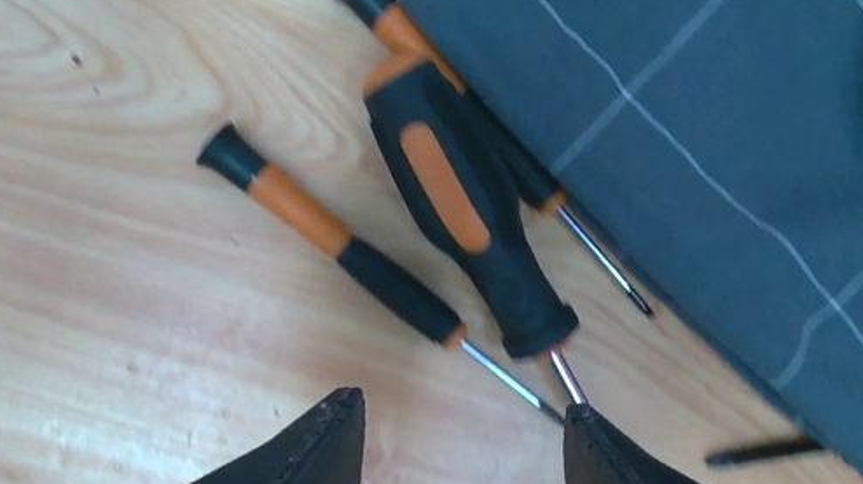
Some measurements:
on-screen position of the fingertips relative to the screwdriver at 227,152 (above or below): below
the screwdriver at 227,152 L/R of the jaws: left
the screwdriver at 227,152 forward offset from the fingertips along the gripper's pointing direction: 0.079 meters
